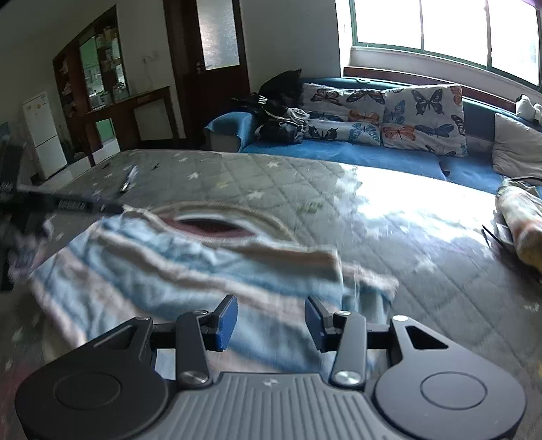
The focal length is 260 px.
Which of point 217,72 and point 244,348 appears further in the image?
point 217,72

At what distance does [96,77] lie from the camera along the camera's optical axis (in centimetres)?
346.0

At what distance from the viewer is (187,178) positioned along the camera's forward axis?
1.533ft

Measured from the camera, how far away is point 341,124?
1534 millimetres

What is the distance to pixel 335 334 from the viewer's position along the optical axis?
0.280 ft

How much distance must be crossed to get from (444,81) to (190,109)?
8.161ft

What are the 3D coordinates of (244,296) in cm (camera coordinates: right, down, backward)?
(-2.3, 6.6, -21.8)

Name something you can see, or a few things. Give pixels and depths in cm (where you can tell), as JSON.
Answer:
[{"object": "bundled cloth", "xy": [527, 230]}, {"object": "mattress", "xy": [428, 275], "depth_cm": 22.7}, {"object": "sweater", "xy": [158, 261], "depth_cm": 26.4}]

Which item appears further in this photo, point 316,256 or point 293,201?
point 293,201

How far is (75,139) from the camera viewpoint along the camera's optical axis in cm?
373.1

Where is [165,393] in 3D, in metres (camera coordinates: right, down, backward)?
(-0.024, 0.038, -0.045)

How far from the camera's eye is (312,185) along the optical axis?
0.40 meters

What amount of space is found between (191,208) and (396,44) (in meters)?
2.63

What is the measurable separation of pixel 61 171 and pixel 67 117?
1.13 m

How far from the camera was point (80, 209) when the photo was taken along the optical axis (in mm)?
239

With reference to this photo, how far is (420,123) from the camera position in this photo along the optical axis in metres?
1.39

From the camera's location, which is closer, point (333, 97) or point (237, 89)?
point (333, 97)

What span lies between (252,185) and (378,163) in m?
1.02
